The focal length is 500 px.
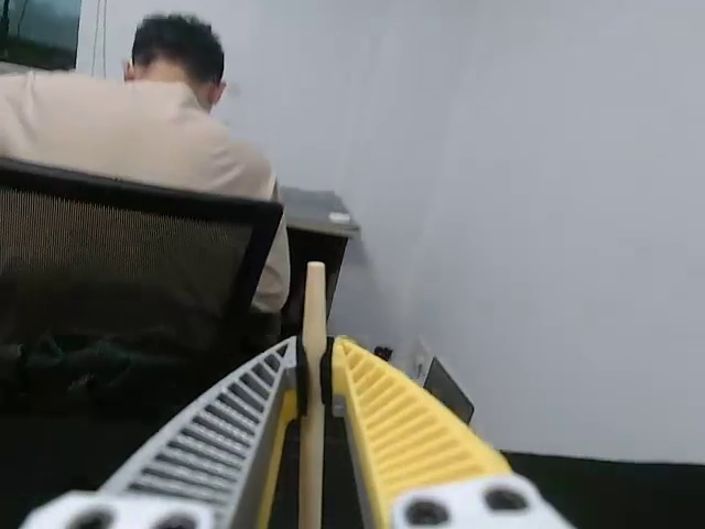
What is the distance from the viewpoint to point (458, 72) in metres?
1.707

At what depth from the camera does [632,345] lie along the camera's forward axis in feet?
2.872

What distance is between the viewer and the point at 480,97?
1522mm

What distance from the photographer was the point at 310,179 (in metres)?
1.918

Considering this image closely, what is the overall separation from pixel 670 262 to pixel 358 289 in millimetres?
1191

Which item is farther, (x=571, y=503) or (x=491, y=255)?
(x=491, y=255)

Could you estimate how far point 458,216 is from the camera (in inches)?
60.75

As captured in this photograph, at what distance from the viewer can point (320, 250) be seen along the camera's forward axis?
179.5cm

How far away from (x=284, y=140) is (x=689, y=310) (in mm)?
1451

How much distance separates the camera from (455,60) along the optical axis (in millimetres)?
1698

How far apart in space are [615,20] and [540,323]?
0.650 m

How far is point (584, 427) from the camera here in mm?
953

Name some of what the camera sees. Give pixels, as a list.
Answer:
- chopstick [314, 314]

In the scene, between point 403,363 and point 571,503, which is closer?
point 571,503

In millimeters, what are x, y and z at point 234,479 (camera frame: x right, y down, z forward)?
(-19, 36, 83)

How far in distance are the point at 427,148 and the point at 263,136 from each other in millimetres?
615

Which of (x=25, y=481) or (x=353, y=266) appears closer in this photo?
(x=25, y=481)

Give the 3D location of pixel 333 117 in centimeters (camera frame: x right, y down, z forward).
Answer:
(-6.8, -54.9, 185.9)
